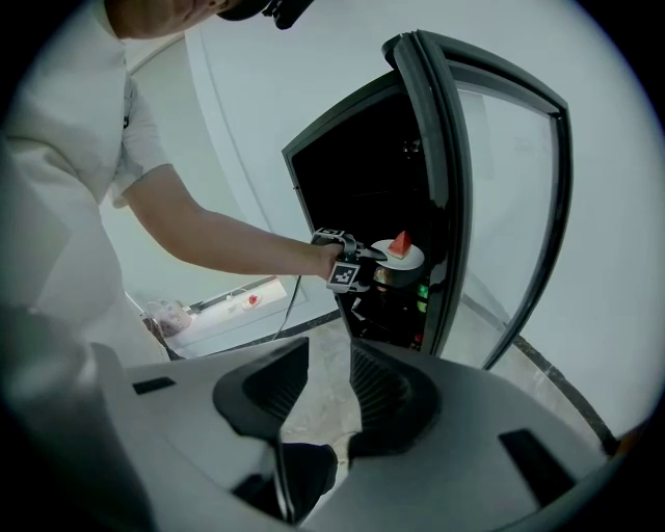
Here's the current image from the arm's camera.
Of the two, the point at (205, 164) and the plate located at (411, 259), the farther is the point at (205, 164).
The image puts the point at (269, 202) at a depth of 717 millimetres.
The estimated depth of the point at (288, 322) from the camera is 1031 millimetres.
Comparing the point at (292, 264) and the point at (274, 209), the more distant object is the point at (274, 209).
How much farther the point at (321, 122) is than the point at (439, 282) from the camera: 45 millimetres.
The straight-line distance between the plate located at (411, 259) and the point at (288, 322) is 918 millimetres.
